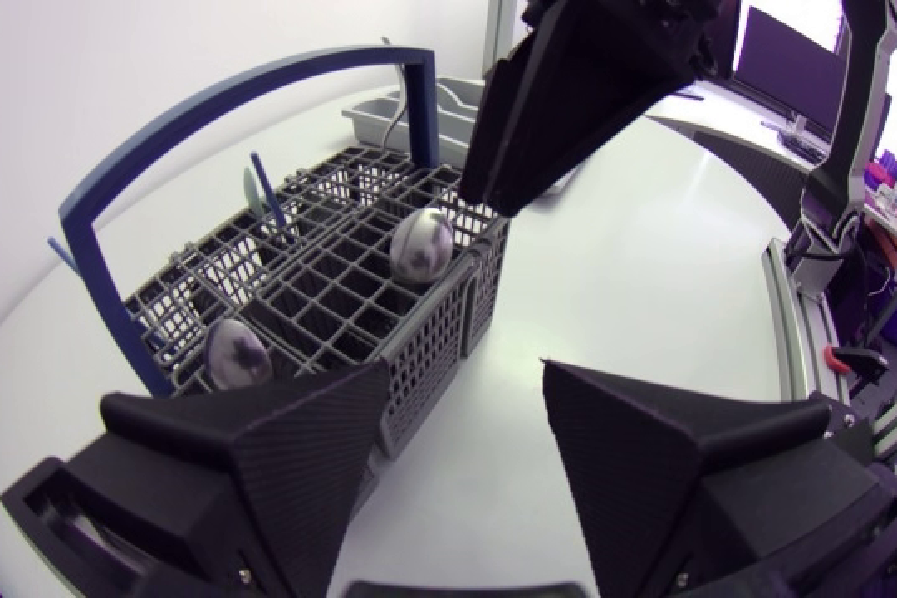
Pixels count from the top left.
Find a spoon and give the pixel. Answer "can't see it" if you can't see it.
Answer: [419, 246]
